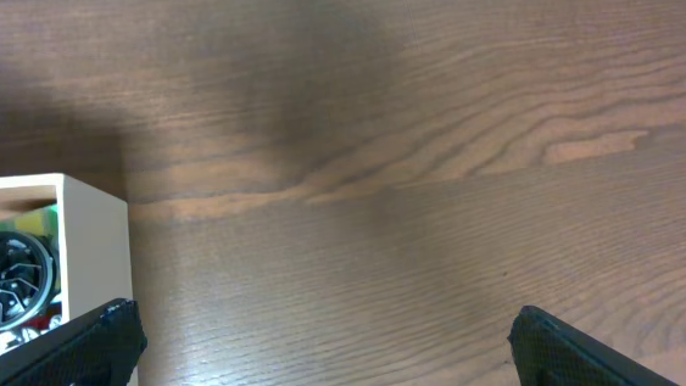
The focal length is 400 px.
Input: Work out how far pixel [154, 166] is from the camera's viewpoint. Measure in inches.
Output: Its depth is about 11.7 inches.
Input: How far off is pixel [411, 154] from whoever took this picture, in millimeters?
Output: I'd say 344 millimeters.
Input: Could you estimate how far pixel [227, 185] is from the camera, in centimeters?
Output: 30.7 centimeters from the camera.
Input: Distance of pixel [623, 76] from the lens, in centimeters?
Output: 40.8 centimeters.
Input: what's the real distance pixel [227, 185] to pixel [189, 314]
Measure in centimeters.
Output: Straight line: 10.0 centimeters.
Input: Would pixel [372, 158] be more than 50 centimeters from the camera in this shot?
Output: no
